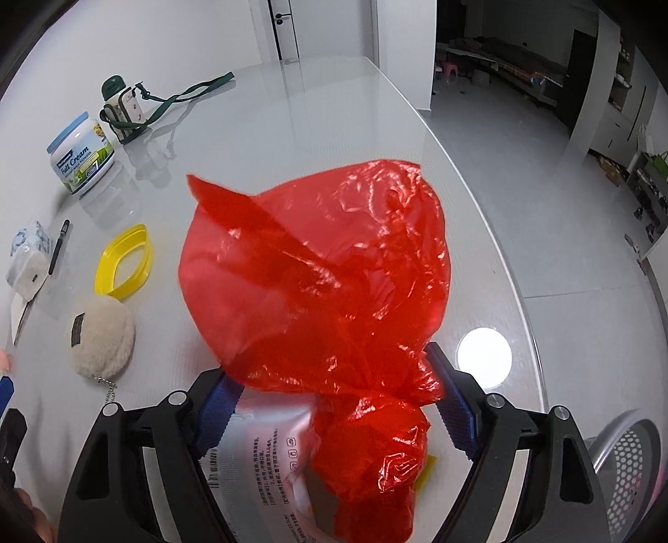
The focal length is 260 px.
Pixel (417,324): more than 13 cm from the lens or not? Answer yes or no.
No
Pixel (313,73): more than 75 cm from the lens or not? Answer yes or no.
No
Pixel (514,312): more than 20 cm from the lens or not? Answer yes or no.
No
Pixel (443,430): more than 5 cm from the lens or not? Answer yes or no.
Yes
